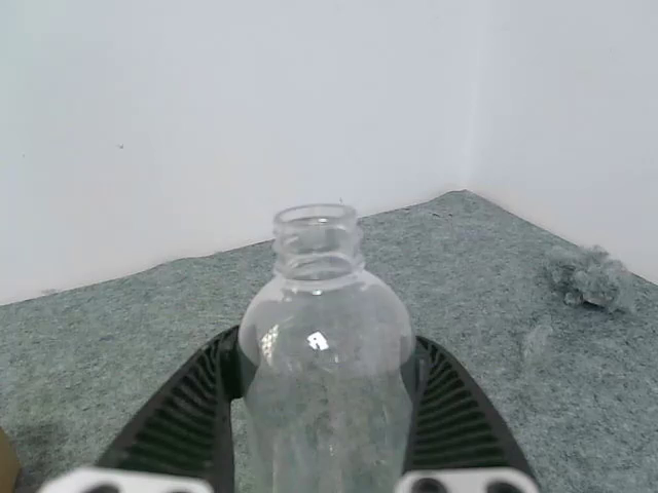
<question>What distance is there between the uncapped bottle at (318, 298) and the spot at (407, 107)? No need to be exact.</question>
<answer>51cm.</answer>
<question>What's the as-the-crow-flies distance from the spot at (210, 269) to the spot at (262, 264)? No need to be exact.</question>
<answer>6cm.</answer>
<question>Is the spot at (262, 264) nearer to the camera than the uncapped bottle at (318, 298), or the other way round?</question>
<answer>The uncapped bottle at (318, 298).</answer>
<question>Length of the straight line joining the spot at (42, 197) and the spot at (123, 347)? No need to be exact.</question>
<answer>17cm.</answer>
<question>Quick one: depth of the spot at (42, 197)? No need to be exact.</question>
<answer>43cm.</answer>
